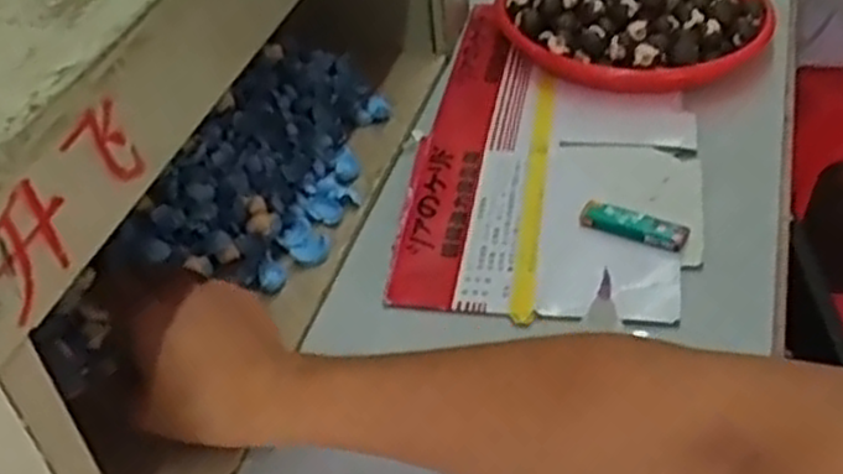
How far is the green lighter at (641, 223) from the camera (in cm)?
69.2
